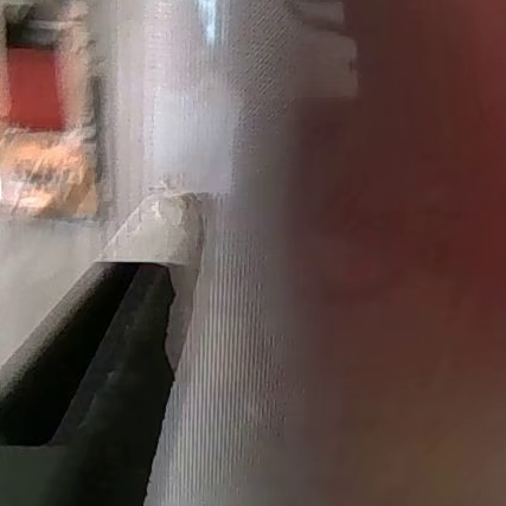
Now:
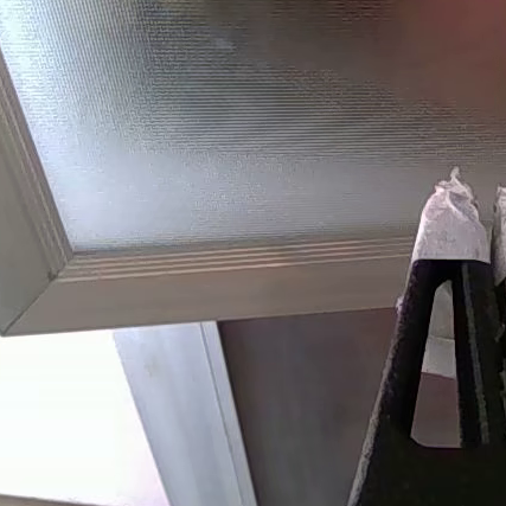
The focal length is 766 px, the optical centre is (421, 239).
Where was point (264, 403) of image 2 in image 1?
out of view
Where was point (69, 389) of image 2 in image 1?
out of view
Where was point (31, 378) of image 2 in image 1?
out of view
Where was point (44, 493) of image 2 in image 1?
out of view
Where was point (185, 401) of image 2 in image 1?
out of view
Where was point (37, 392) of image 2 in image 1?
out of view
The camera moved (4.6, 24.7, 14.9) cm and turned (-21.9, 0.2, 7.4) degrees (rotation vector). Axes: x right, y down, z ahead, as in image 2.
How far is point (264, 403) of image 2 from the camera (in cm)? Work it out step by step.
Same point in image 1: out of view, so can't triangulate
Depth by eye ≈ 48.5 cm
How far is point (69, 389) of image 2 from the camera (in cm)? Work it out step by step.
Same point in image 1: out of view, so can't triangulate
Depth by eye ≈ 85.9 cm
